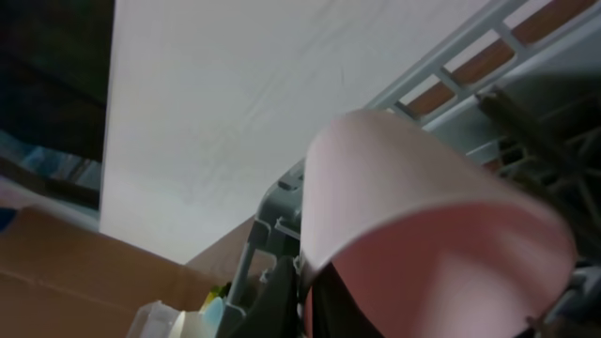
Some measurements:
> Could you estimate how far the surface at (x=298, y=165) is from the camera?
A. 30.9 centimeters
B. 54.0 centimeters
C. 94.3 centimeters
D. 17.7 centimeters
A
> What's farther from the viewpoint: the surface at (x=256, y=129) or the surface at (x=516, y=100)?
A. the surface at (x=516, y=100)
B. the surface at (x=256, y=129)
B
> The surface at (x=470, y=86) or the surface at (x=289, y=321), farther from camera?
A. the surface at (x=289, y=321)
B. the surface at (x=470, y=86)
B
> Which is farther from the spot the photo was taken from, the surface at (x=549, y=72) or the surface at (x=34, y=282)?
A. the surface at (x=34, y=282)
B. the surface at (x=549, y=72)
A
